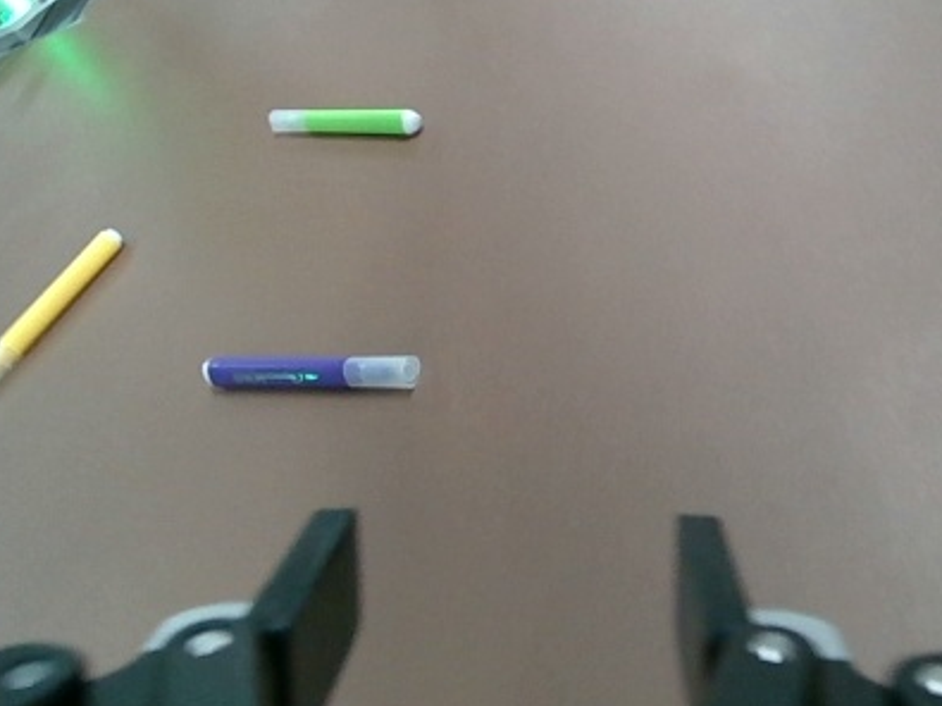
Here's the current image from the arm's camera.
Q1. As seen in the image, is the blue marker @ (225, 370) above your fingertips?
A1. Yes.

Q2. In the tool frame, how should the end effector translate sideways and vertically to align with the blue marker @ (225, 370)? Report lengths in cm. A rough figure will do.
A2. Left 17 cm and down 5 cm.

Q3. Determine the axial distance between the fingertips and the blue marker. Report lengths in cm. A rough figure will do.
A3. About 31 cm.

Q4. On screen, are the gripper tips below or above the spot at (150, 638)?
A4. Above.

